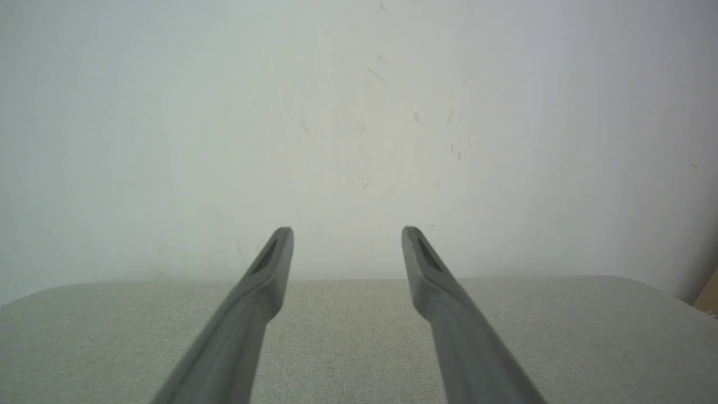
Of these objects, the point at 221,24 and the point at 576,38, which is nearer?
the point at 221,24

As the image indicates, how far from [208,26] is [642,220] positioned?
103.3 cm

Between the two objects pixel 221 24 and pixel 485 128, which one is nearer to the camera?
pixel 221 24

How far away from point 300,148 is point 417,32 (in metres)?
0.269

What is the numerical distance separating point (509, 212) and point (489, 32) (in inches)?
14.12

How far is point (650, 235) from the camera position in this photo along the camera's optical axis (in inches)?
27.31

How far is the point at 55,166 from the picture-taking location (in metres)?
0.426

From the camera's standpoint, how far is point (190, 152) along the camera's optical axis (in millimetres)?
454

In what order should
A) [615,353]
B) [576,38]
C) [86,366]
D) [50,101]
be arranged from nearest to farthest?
[86,366] → [615,353] → [50,101] → [576,38]

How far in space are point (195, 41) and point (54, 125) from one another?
261mm

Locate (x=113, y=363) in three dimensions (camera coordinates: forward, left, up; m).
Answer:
(0.252, 0.233, -0.163)

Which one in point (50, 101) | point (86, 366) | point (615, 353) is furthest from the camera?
point (50, 101)

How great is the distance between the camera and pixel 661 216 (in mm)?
680

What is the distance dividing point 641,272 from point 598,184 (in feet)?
1.199

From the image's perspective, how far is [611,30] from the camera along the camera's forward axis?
48.6cm

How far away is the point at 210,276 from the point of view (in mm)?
539

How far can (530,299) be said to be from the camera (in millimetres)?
408

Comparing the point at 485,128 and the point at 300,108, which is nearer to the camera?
the point at 300,108

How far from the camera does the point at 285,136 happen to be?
1.533ft

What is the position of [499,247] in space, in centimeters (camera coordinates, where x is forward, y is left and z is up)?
(61.9, -32.1, -12.0)

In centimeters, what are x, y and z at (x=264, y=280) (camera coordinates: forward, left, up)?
(7.3, 2.5, -2.3)

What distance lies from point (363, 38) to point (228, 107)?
0.240 meters

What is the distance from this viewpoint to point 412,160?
0.517 meters
